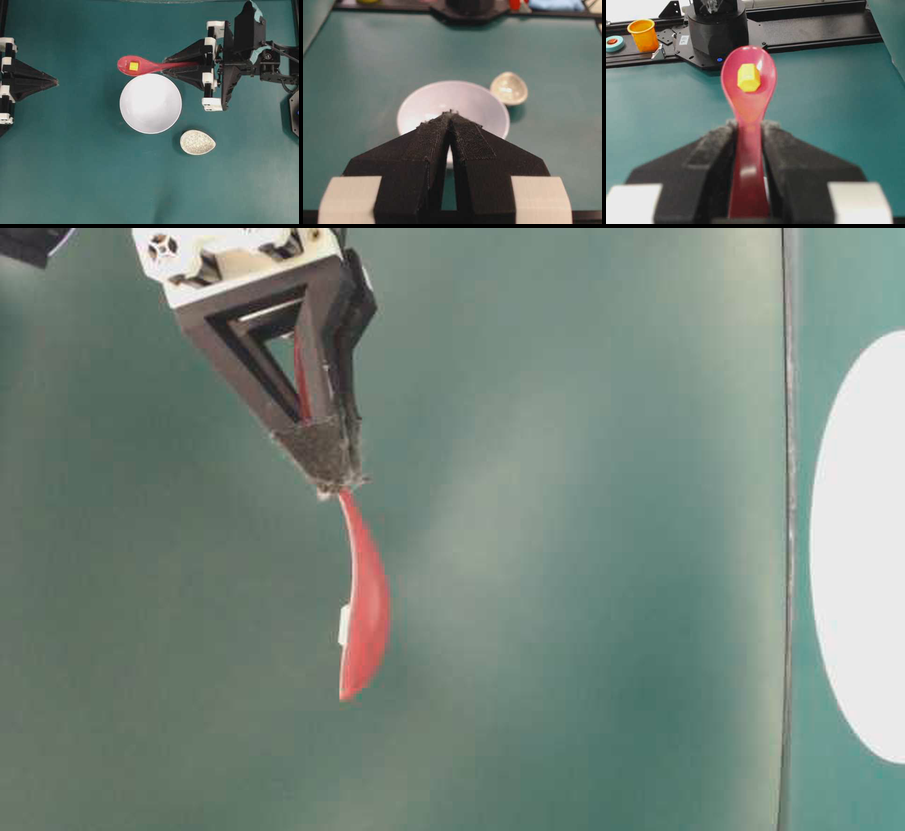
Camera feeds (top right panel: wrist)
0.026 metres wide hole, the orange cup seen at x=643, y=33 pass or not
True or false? False.
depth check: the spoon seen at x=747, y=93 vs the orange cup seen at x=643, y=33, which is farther The orange cup.
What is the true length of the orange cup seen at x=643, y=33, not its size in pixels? Around 0.072 metres.
